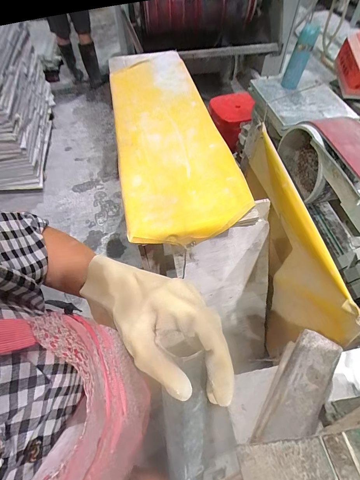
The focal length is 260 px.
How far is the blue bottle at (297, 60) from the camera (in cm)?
101.5
